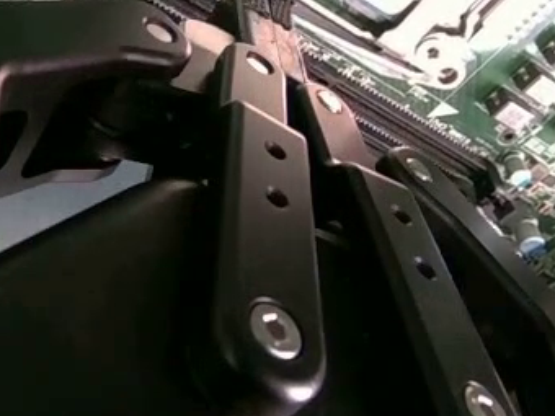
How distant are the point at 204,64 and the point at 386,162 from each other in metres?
0.040

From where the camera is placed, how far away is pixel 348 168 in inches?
4.37

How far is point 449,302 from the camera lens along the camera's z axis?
93 mm

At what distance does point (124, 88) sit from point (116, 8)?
0.051 feet

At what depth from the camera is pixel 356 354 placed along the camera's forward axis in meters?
0.086

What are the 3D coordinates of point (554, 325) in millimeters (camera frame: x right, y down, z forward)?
(43, 18, 109)

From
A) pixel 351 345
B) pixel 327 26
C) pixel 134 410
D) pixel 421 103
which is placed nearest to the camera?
pixel 134 410

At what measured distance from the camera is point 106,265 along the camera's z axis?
0.075m

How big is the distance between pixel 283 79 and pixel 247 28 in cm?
2.1

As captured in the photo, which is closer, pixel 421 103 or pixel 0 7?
pixel 0 7

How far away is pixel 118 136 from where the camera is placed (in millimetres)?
113

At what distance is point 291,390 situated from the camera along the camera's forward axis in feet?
0.223

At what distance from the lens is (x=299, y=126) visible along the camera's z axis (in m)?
0.127

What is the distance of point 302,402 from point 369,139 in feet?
0.449

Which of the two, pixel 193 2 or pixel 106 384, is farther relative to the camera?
pixel 193 2

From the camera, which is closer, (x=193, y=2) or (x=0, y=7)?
(x=0, y=7)

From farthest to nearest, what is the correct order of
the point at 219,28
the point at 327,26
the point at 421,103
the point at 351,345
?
the point at 421,103
the point at 327,26
the point at 219,28
the point at 351,345

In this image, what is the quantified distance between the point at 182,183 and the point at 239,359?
3.6 cm

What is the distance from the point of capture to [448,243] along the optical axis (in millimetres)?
120

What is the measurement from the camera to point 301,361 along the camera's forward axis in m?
0.070

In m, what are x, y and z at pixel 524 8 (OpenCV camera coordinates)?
(0.064, -0.052, 0.171)

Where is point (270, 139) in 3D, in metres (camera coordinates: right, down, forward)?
(-0.001, -0.011, 0.102)

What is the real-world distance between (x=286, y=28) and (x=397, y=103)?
5.4 cm
